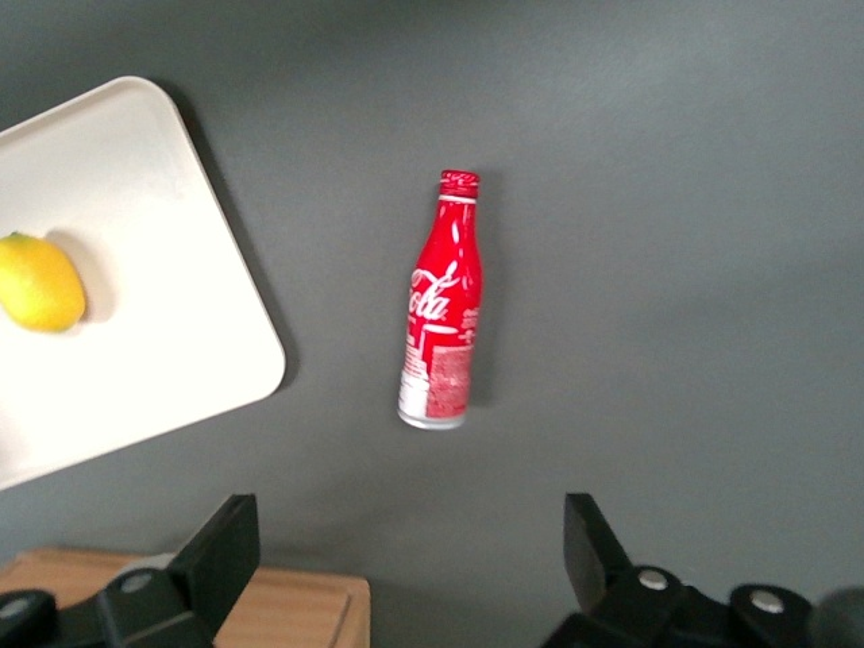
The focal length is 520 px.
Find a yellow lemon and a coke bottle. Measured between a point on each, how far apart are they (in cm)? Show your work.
Yellow lemon: at (39, 282), depth ≈ 39.0 cm
Coke bottle: at (443, 304), depth ≈ 35.5 cm
Offset across the image ≈ 30.6 cm
Depth offset = 39.0 − 35.5 = 3.5 cm
Distance = √(offset across the image² + depth offset²) = √(30.6² + 3.5²) = 30.8 cm
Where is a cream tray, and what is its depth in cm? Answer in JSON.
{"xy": [120, 270], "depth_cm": 42.3}
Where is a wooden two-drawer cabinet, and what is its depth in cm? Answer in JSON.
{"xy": [293, 609], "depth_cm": 42.6}
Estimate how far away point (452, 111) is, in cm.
37.8
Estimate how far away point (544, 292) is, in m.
0.399
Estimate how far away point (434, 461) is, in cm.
43.3
